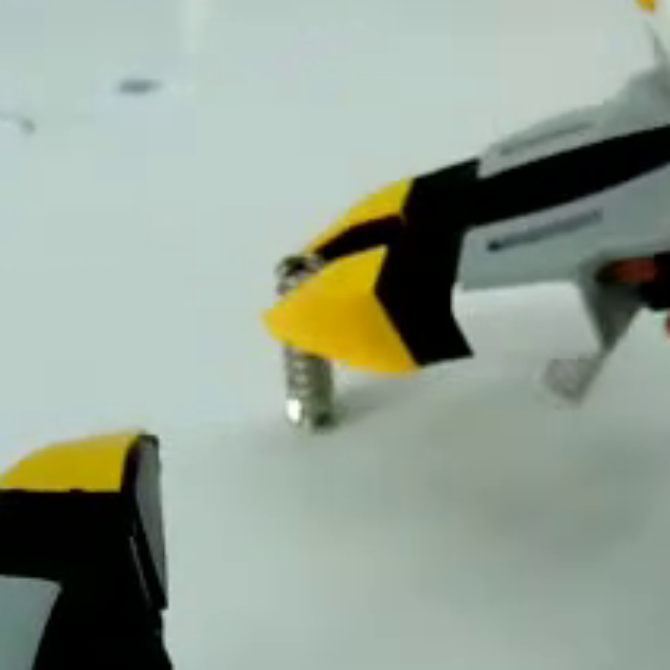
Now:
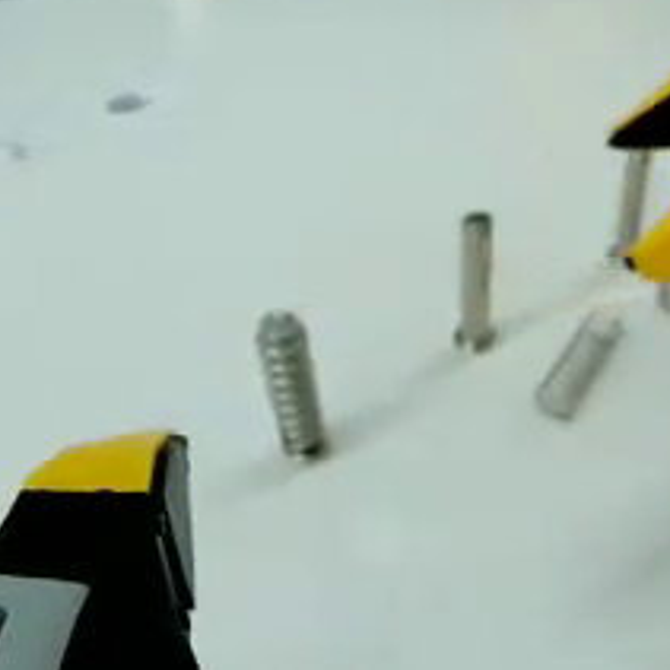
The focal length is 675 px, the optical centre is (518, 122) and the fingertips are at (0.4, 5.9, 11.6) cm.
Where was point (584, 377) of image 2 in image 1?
[588, 361]
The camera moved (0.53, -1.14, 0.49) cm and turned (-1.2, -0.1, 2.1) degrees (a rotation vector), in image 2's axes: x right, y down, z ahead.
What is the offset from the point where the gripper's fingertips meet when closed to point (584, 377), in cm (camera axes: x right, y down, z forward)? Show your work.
In image 1: (588, 361)
Lens distortion: too large to triangulate
Estimated depth: about 23.4 cm
Right of the camera: about 2.4 cm
Down from the camera: about 9.4 cm
From the fingertips = (right, down, depth) - fingertips = (2.4, 9.4, 23.4) - (0.4, 5.9, 11.6) = (2.0, 3.5, 11.8) cm
Would the fingertips close on that exact spot? no
